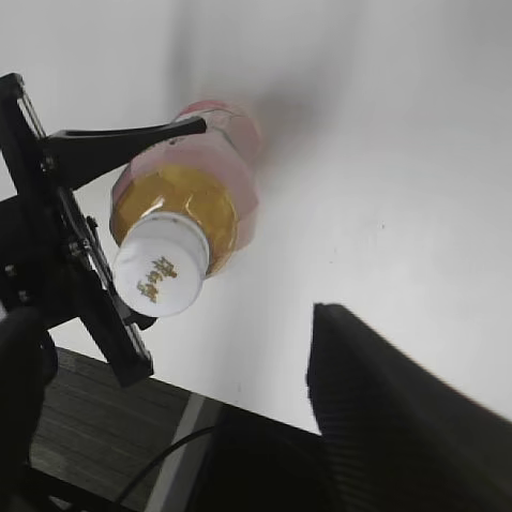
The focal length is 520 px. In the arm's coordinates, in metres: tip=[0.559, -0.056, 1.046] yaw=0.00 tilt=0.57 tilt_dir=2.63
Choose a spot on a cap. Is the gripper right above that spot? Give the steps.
Cap: at (162, 272)
Where the gripper would land: (364, 215)
Offset right in the image ≈ -0.026 m
Offset up in the image ≈ 0.006 m, ignoring height (the point only appears below the landing spot because of the viewpoint)
Image right, in the arm's axes = (cos(yaw), sin(yaw)) = (cos(0.00), sin(0.00)) = (1.000, 0.000)
Image up, in the arm's axes = (-sin(yaw), cos(yaw)) = (0.000, 1.000)
Move = offset right × image right + offset up × image up = -0.026 × (1.000, 0.000) + 0.006 × (0.000, 1.000) = (-0.026, 0.006) m
Goal = tip + move = (0.559, -0.056) + (-0.026, 0.006) = (0.533, -0.050) m
Length of the move = √((-0.026)² + 0.006²) = 0.027 m
Lined up (within 0.02 m)? 0.027 ≥ 0.02, so no
